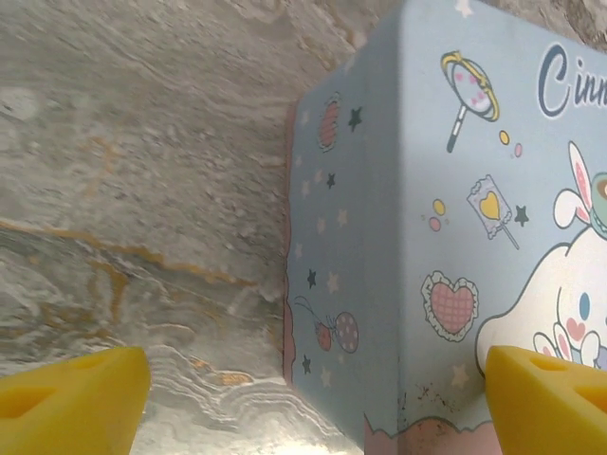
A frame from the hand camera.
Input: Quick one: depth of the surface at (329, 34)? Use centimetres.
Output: 16.4 centimetres
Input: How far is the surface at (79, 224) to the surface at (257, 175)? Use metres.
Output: 0.064 metres
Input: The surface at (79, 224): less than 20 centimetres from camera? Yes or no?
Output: Yes
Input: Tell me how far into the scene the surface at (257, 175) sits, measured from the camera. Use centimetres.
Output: 14.7 centimetres
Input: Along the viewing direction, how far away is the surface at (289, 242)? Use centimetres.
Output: 14.7 centimetres
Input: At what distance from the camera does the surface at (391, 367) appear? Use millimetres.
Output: 85 millimetres
